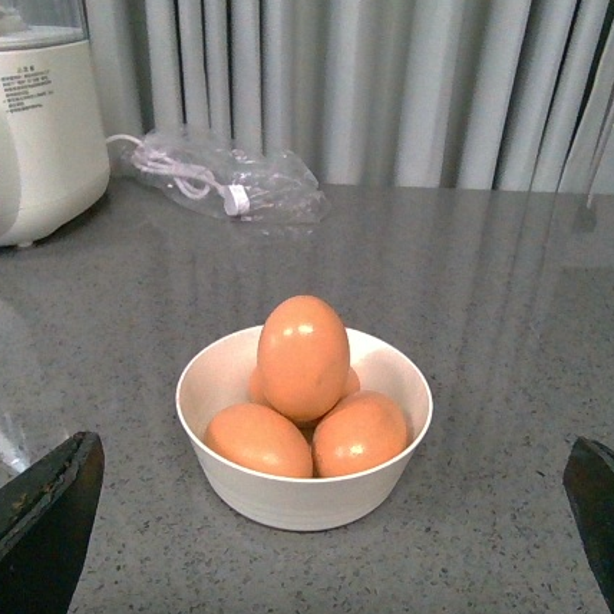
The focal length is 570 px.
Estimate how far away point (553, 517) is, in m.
0.26
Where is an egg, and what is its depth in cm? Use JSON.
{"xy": [362, 433], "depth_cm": 24.8}
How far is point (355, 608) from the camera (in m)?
0.22
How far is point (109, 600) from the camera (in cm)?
22.2
